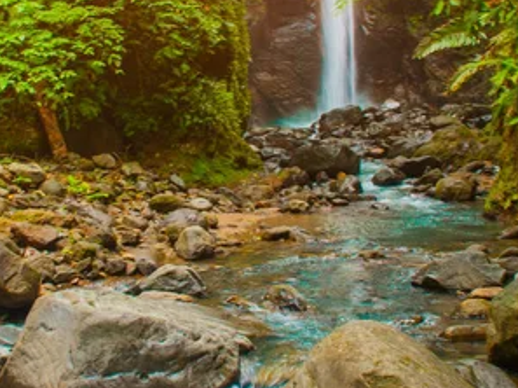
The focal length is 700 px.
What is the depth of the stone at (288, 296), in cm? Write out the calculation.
Edge pixels: (268, 289), (308, 309)
Real size: about 37.8 cm
Apparent size = sqrt((308 - 268)^2 + (309 - 289)^2) = 45 px
Depth = focal length * real size / apparent size = 700 * 37.8 / 45 = 588.0 cm
